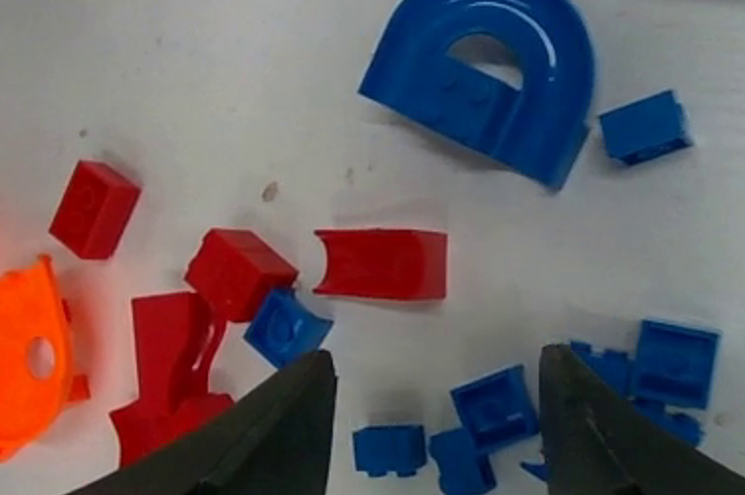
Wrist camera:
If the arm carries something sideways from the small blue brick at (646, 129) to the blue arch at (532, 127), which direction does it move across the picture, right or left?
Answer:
left
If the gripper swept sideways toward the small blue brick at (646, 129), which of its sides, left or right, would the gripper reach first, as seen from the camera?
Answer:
left
